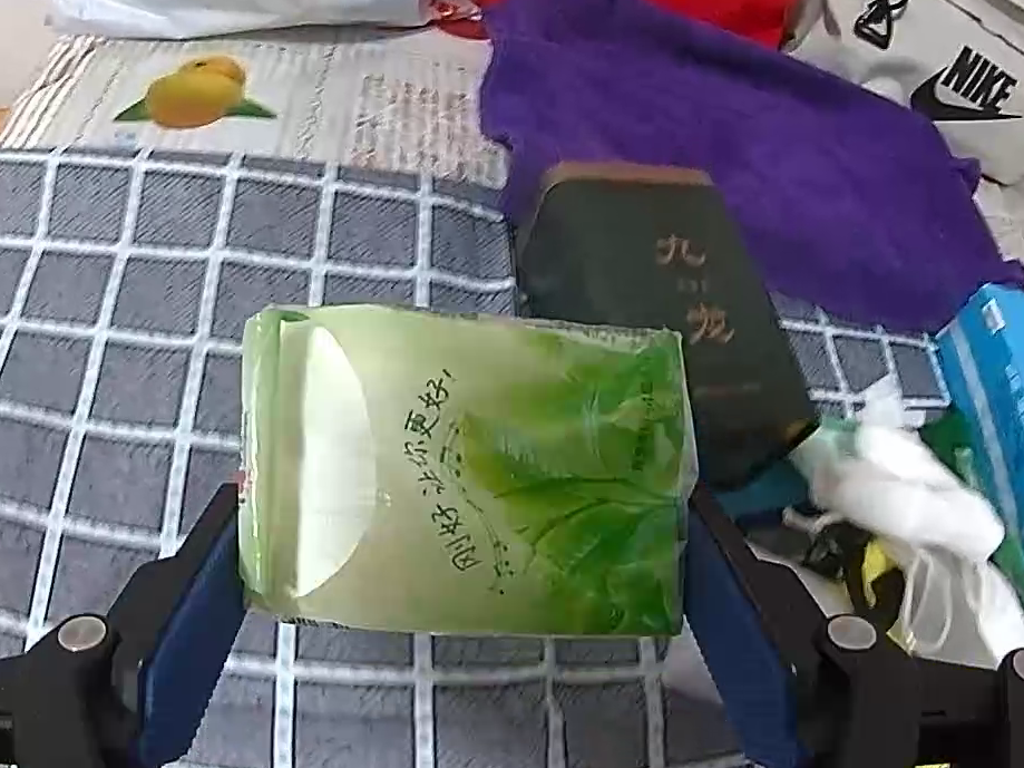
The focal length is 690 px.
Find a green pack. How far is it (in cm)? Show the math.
Position in the image: (465, 470)
Opposite edges: (463, 634), (471, 316)
Size in the image = √((471 − 463)² + (634 − 316)²) = 318 px
Physical size ≈ 4.9 cm
Distance from the camera = focal length × physical size / size in the image = 690 × 4.9 / 318 = 10.6 cm
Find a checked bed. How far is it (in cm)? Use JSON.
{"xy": [30, 326], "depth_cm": 23.8}
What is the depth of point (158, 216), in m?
0.270
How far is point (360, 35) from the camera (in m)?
0.402
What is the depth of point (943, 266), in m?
0.362
